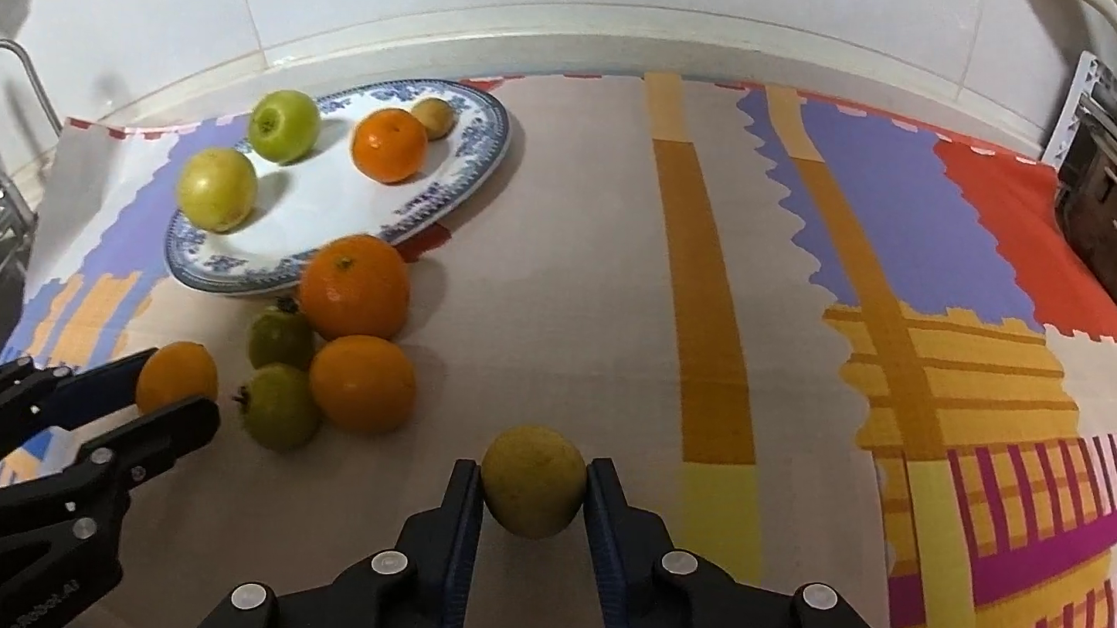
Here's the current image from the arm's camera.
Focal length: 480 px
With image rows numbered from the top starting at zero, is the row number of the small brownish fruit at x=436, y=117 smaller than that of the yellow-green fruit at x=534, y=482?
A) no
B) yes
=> B) yes
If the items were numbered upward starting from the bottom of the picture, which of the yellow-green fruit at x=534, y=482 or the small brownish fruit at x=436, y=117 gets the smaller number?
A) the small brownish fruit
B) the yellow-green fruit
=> B) the yellow-green fruit
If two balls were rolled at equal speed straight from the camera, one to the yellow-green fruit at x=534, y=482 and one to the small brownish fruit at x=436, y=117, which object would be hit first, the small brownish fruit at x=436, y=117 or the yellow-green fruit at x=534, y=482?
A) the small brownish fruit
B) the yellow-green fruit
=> B) the yellow-green fruit
